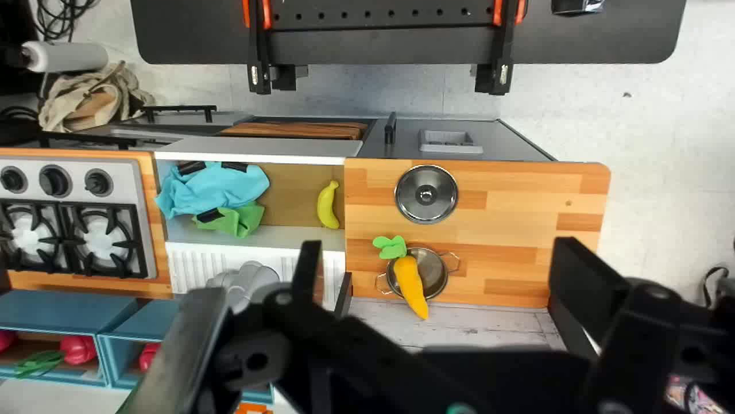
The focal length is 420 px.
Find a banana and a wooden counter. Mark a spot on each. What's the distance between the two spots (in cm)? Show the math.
Banana: at (327, 205), depth ≈ 75.6 cm
Wooden counter: at (505, 224), depth ≈ 65.0 cm
Gap in the image plane ≈ 28.6 cm
Depth gap = 75.6 - 65.0 = 10.6 cm
Distance = √(gap in the image plane² + depth gap²) = √(28.6² + 10.6²) = 30.5 cm
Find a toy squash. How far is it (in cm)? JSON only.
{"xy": [410, 282], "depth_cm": 65.0}
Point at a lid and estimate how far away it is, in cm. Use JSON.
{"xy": [426, 194], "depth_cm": 64.6}
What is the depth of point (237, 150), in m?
0.712
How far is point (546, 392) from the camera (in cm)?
8.3
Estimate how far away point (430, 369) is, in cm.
7.8
